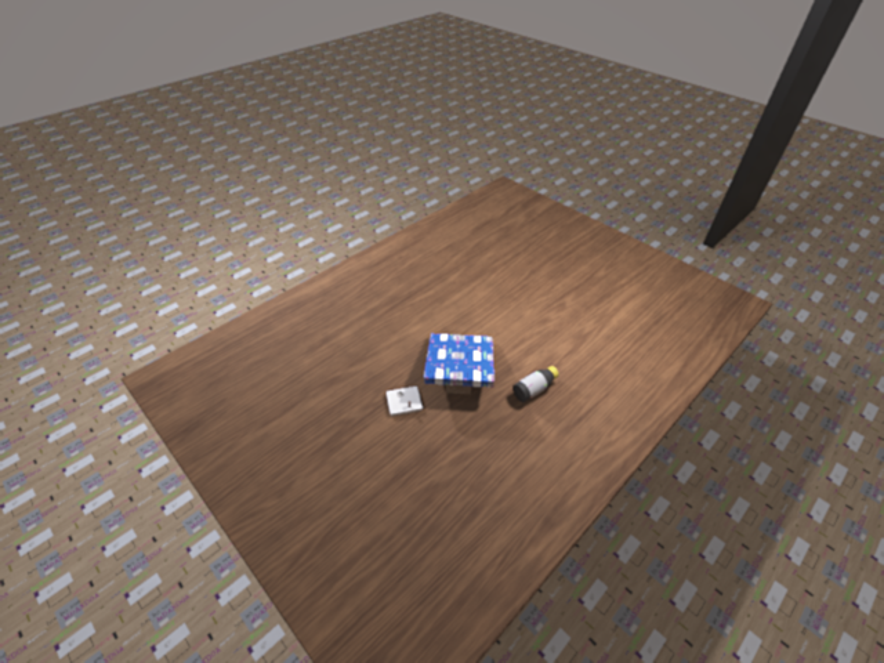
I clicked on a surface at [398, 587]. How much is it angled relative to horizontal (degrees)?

0

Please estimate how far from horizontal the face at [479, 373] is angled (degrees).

15

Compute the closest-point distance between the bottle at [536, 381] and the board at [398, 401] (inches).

8.4

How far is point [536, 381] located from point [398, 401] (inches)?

12.5

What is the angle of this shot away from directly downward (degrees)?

44

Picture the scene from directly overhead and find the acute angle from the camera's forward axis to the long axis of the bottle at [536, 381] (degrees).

55

